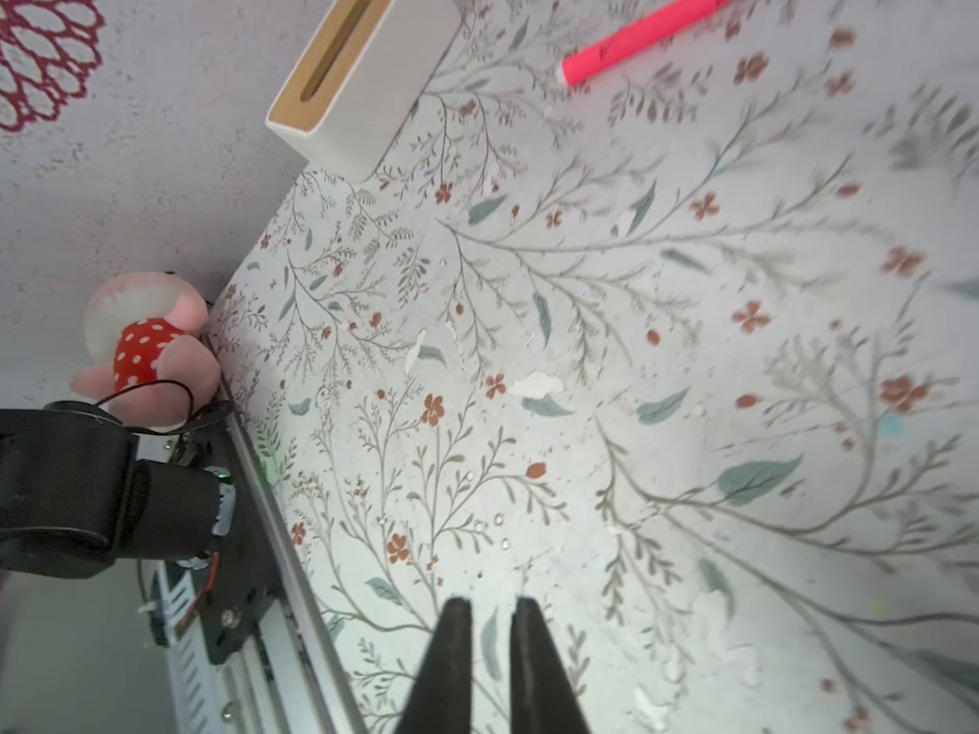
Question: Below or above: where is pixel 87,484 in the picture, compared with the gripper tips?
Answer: above

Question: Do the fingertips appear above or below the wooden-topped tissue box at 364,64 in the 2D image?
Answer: below

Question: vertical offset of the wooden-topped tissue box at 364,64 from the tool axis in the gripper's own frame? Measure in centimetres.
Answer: up 11.9 centimetres

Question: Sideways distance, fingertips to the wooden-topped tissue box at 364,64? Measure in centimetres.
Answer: left 10.0 centimetres

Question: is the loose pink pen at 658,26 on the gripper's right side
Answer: yes

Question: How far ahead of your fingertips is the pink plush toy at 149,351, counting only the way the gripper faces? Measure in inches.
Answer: about 12.2 inches

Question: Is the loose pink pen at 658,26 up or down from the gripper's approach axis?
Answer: up

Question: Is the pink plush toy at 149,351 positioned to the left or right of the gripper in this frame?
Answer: left

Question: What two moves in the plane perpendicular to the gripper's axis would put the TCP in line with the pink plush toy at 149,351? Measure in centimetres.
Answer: left 29.9 centimetres and down 9.0 centimetres

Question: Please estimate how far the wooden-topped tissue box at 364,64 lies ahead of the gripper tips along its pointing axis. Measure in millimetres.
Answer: about 380 millimetres

